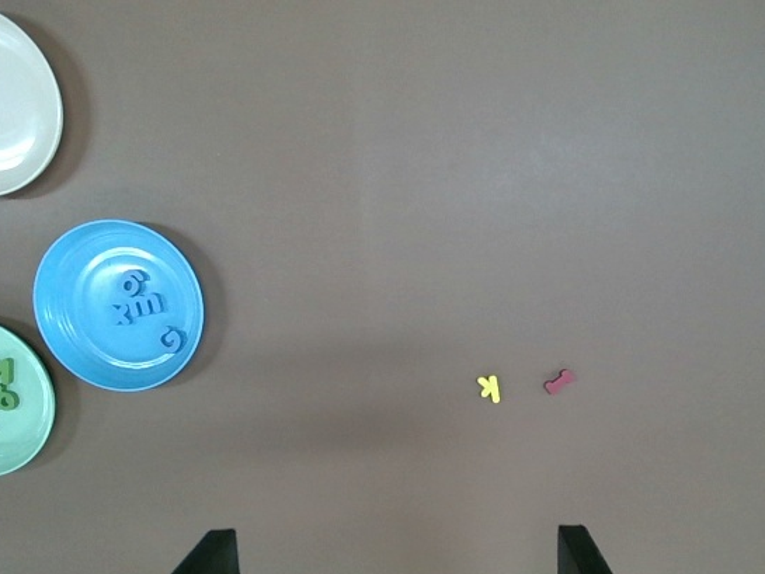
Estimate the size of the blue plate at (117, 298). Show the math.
Real span ≈ 19.7 cm
Opposite edges: (118, 221), (118, 390)
Apparent span = 390 - 221 = 169 px
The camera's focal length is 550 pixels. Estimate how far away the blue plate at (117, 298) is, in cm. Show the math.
Distance = focal length × real span / apparent span = 550 × 19.7 / 169 = 64.1 cm
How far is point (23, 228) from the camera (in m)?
0.63
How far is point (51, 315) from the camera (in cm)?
62.4
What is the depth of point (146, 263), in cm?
62.6
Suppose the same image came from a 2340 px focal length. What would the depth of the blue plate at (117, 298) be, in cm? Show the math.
Distance = focal length × real span / apparent span = 2340 × 19.7 / 169 = 272.8 cm
